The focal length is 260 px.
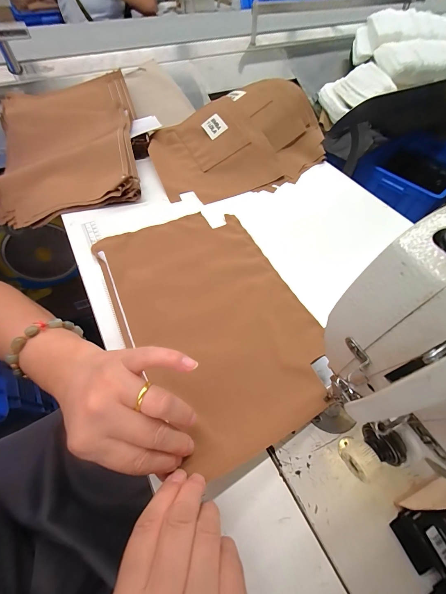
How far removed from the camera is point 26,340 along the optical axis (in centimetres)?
24.3

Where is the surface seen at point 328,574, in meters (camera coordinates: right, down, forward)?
(0.087, 0.226, 0.207)

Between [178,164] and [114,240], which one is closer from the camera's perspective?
[114,240]

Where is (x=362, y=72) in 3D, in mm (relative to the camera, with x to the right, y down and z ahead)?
(441, -710, 811)

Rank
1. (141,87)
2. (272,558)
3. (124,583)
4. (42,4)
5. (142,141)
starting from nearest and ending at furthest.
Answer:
(124,583) < (272,558) < (142,141) < (141,87) < (42,4)

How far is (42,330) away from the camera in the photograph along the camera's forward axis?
252 mm

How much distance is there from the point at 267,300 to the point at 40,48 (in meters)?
0.892

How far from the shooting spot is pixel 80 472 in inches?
13.07

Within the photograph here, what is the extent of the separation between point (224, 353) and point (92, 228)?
30.9 centimetres

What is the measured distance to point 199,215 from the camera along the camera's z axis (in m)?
0.452

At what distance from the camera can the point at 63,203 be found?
1.455 feet

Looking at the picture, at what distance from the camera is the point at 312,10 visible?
89.7cm

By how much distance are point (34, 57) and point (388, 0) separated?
1265 millimetres

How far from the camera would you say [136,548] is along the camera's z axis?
0.154 metres

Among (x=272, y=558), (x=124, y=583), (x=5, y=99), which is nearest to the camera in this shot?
(x=124, y=583)

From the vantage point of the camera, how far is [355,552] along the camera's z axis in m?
0.214

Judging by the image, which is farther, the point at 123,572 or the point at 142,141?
the point at 142,141

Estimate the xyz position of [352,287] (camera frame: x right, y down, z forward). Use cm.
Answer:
(7.2, -0.5, 14.2)

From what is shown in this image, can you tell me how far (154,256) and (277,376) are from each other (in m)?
0.246

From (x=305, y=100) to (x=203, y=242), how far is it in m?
0.403

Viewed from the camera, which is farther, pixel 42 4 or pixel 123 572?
pixel 42 4

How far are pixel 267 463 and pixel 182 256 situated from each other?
288mm

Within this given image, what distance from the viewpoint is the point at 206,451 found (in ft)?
0.761
